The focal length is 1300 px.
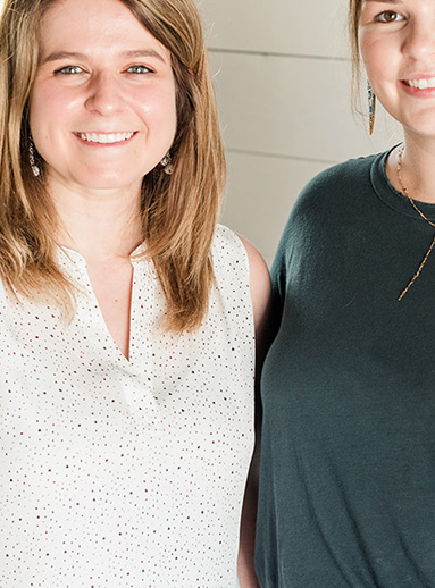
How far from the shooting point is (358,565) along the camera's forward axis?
1.50 m

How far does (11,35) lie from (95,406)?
440mm

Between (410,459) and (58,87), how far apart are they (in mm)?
576

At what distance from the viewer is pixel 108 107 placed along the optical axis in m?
1.46

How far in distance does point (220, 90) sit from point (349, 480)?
975 millimetres

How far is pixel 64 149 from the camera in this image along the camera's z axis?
148cm

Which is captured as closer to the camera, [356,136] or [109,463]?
[109,463]

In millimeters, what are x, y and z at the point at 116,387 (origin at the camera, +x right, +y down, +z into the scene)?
(-111, 104, 1433)

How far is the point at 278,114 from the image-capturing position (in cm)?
220

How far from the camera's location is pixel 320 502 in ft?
5.00

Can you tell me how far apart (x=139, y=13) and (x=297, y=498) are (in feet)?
1.97

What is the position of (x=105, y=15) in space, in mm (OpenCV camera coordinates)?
(-128, -318, 1504)

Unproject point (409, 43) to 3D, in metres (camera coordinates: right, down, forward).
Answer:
(0.22, -0.28, 1.48)

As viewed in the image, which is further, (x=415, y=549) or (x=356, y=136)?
(x=356, y=136)

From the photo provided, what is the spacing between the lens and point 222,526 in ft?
4.94

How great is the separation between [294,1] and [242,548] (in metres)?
0.93

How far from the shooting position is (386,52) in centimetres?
150

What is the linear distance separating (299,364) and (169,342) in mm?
158

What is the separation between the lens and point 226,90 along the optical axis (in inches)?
89.2

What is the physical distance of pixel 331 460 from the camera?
4.93 feet
